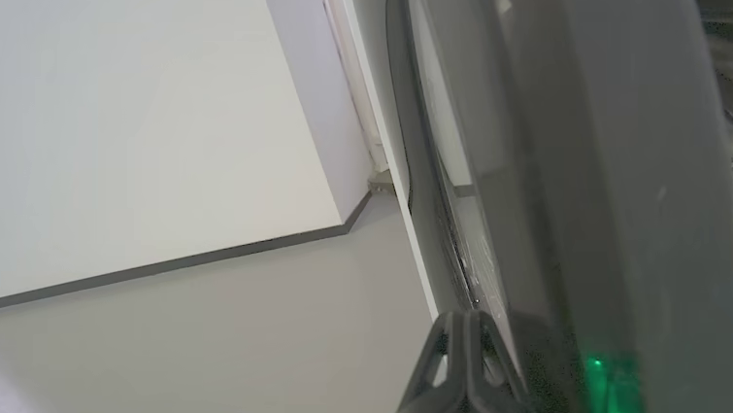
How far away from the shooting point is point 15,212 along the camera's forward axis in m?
2.026

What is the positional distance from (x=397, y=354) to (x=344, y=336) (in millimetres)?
198

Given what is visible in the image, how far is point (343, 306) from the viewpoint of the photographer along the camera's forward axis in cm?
140.1

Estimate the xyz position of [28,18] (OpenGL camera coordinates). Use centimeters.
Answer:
(-107.3, 58.8, -181.1)

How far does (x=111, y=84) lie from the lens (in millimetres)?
1838

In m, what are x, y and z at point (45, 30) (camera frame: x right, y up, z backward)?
(-1.028, 0.555, -1.817)

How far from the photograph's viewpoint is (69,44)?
1821 mm

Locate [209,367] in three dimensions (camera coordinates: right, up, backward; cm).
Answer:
(-41.2, -42.3, -128.3)

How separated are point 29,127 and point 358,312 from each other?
4.593 feet

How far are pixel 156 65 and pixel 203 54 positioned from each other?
6.67 inches

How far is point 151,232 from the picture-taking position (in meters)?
1.978

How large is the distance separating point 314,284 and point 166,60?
86.6 centimetres

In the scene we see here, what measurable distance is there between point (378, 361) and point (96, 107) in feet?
4.621

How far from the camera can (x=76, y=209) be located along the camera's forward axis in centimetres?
199.5

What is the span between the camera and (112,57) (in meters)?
1.808

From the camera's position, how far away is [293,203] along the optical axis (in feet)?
6.128

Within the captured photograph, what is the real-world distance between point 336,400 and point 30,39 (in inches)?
63.81

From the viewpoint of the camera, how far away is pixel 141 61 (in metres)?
1.791
